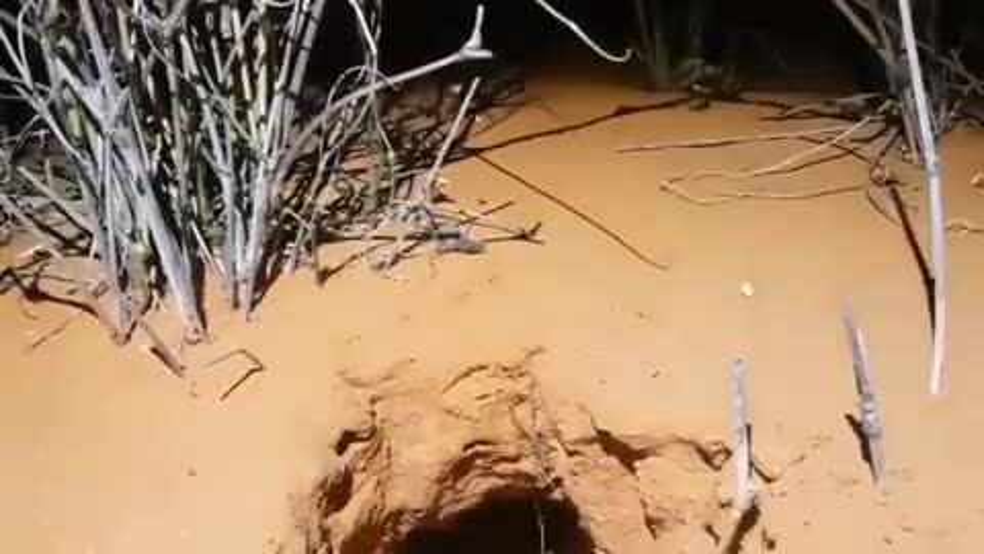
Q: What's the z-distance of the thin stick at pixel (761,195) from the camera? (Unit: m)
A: 1.899 m
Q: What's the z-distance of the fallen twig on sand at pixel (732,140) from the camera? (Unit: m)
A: 1.963 m
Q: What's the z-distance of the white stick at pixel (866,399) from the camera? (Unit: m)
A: 1.696 m
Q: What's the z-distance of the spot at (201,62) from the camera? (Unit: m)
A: 1.834 m
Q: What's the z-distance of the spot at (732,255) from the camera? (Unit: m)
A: 1.845 m
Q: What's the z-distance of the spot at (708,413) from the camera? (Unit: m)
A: 1.739 m
